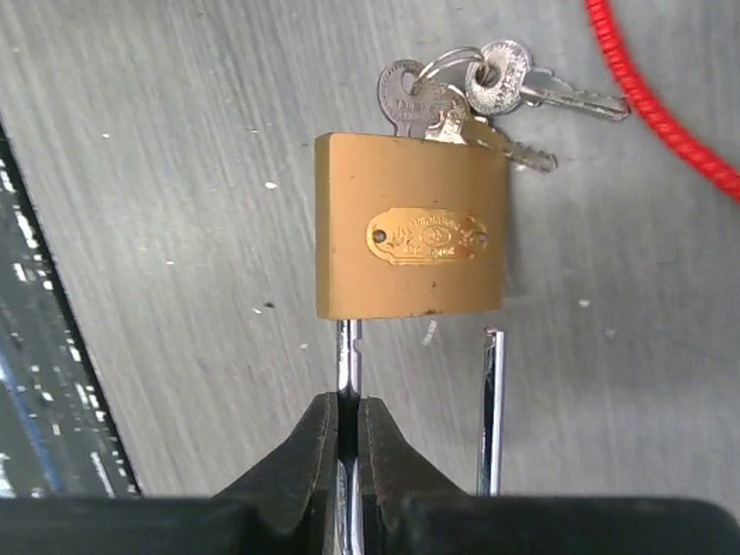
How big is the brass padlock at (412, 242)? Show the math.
True size ≈ 4.4 cm
Endpoints: (412, 139), (412, 315)
Size in the image = 315 - 139 = 176 px
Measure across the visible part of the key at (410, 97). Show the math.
True size ≈ 1.6 cm
Endpoints: (386, 117), (431, 80)
Size in the image = sqrt((431 - 386)^2 + (117 - 80)^2) = 58 px
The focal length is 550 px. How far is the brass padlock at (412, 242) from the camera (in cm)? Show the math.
Distance = focal length * true size / size in the image = 550 * 4.4 / 176 = 13.8 cm
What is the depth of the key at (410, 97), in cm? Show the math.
Distance = focal length * true size / size in the image = 550 * 1.6 / 58 = 15.2 cm
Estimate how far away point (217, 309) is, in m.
0.23
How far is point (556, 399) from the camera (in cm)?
18.1
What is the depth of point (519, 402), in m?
0.19
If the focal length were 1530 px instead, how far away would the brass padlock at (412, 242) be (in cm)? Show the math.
Distance = focal length * true size / size in the image = 1530 * 4.4 / 176 = 38.3 cm
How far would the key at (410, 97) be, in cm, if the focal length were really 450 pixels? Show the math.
Distance = focal length * true size / size in the image = 450 * 1.6 / 58 = 12.4 cm
